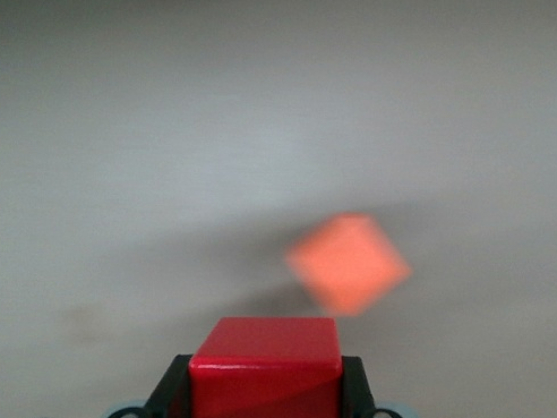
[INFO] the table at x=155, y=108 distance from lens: 32.0 cm
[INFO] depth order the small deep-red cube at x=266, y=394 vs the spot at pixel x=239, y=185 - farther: the spot at pixel x=239, y=185
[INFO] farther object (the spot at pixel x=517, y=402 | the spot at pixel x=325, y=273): the spot at pixel x=517, y=402
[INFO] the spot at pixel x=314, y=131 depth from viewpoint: 32.4 cm
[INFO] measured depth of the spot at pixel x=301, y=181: 32.5 cm
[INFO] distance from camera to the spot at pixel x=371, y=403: 12.3 cm
